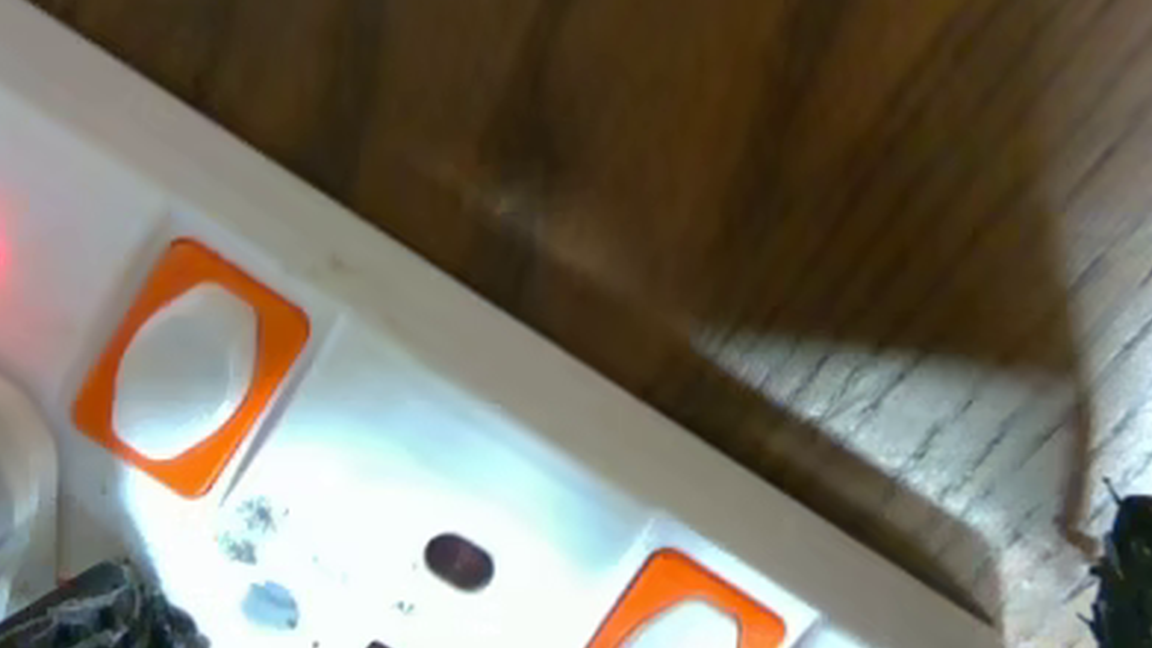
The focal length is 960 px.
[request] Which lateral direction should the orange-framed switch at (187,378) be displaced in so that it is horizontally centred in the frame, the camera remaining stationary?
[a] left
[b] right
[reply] [b] right
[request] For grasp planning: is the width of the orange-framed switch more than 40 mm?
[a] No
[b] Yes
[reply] [a] No
